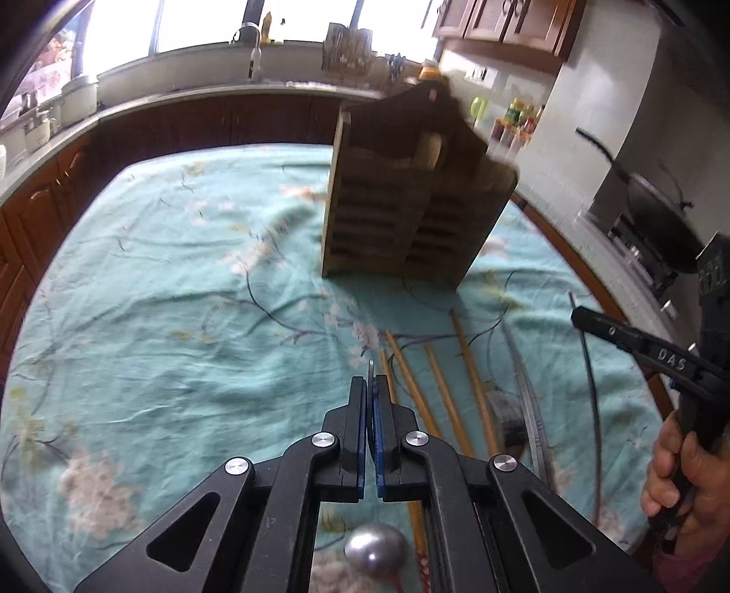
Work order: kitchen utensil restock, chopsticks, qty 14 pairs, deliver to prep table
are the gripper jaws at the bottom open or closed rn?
The jaws are closed, with the tips pressed together.
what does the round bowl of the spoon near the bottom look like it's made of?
Shiny metal, probably stainless steel
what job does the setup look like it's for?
It looks like picking up chopsticks and other utensils from the table, probably to put them in the brown holder.
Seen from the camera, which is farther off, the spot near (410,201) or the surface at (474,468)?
The spot near (410,201) is more distant.
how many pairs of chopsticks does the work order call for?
The work order calls for 14 pairs.
